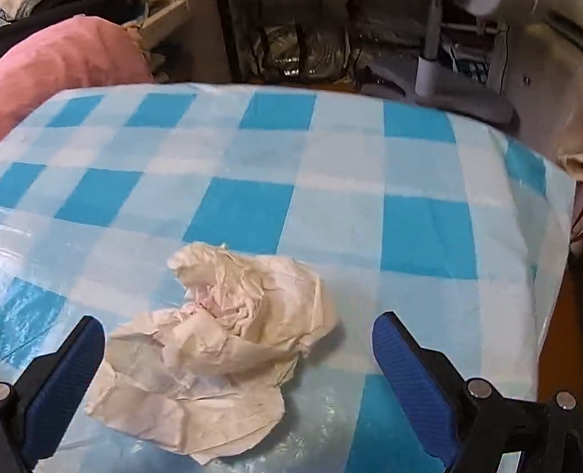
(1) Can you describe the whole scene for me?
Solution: A crumpled piece of whitish paper or tissue lies on a table covered with a blue and white checked cloth. Two dark gripper fingers reach in from the lower corners of the view. Something pink sits at the upper left, and the area beyond the table is dark and cluttered.
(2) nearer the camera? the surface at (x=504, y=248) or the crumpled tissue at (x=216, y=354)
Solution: crumpled tissue at (x=216, y=354)
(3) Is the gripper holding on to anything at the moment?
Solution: No, nothing is held between its fingers.
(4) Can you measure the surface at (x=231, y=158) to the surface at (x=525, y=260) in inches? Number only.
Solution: 8.6
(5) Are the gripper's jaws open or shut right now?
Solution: The gripper is open, with its two fingers spread apart.
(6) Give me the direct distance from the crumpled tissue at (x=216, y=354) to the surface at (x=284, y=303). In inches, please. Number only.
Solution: 1.4
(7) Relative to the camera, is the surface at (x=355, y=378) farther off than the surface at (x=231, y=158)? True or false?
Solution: False
